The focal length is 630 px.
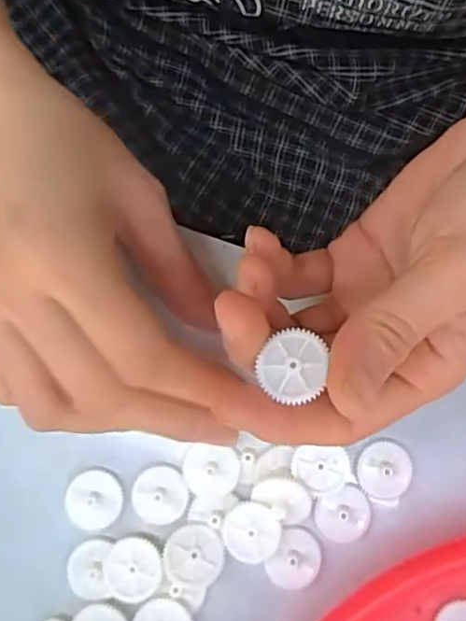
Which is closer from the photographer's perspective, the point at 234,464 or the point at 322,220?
the point at 234,464

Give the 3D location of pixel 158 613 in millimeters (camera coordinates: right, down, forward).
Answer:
(-26, 108, 235)

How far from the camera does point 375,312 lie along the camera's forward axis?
178mm

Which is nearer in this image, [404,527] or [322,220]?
[404,527]

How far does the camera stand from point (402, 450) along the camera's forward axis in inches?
9.44

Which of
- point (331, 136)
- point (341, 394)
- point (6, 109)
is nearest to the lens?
point (341, 394)

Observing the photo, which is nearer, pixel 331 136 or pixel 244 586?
pixel 244 586

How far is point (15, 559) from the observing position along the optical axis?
252 millimetres

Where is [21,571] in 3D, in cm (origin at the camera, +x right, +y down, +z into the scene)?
(-7.9, 9.9, 25.1)

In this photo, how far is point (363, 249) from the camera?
0.754ft

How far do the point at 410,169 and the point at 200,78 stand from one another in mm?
183

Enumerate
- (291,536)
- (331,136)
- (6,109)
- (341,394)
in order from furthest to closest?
(331,136), (291,536), (6,109), (341,394)

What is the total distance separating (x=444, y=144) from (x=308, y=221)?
15.0 centimetres

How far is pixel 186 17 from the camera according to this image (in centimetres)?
30.6

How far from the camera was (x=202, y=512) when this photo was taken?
0.243 m

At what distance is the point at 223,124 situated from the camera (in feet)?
1.139

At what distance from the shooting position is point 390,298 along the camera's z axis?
0.585 ft

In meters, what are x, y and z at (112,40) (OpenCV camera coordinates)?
(-0.070, -0.158, 0.362)

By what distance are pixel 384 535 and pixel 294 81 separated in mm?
217

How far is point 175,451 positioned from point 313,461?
52 millimetres

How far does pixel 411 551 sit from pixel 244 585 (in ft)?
0.207

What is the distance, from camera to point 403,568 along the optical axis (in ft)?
0.771

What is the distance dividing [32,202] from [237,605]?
16.1 cm
